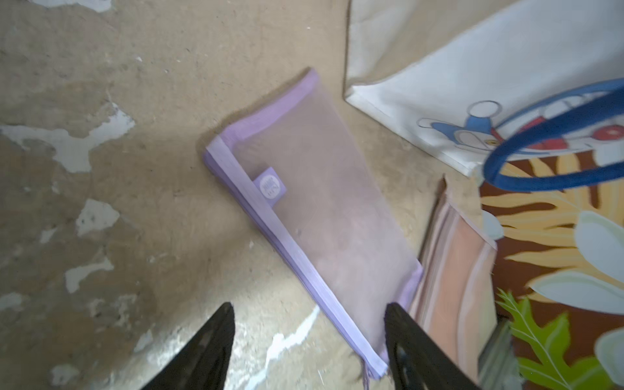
Find the distance between pixel (399, 207) and the camera. (in centimetres)
approx. 24.8 centimetres
i need the depth for the pink pouch located at (452, 270)
(in centimetres)
approx. 27.7 centimetres
From the camera, how far is the canvas bag located at (473, 67) (centimetres)?
approx. 16.2 centimetres
What's the z-distance of pixel (102, 93) from the camera (centimetres)?
approx. 10.3 centimetres
Is pixel (305, 342) at a shallower depth than pixel (355, 151)?
yes
distance from camera to pixel (253, 164) (centimetres)?
approx. 14.6 centimetres
